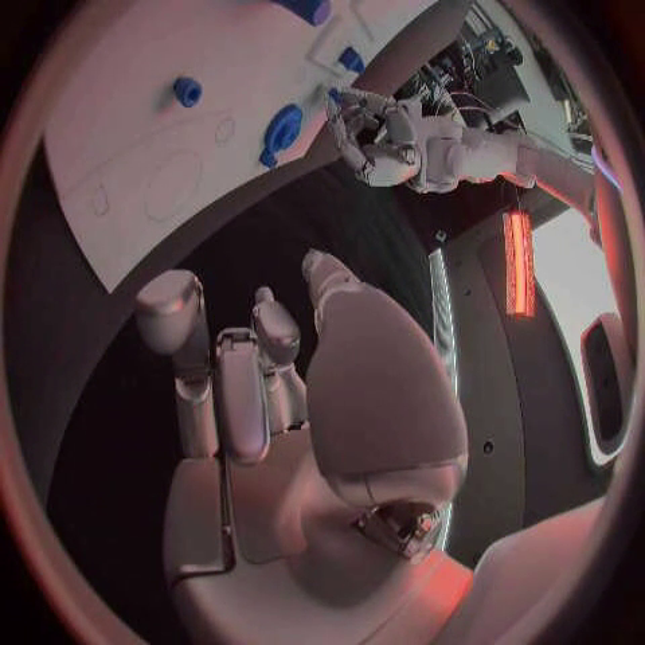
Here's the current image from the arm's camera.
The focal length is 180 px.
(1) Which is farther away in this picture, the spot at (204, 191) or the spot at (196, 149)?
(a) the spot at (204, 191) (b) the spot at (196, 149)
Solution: a
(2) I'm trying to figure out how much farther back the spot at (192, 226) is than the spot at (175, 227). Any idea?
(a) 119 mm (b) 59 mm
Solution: b
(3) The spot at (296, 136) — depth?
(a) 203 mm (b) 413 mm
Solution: a
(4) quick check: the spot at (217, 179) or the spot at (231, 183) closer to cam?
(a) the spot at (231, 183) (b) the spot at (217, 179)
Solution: b
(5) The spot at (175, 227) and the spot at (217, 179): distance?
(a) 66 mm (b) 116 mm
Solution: a
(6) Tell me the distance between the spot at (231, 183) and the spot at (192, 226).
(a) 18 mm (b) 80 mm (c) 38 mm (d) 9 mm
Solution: b
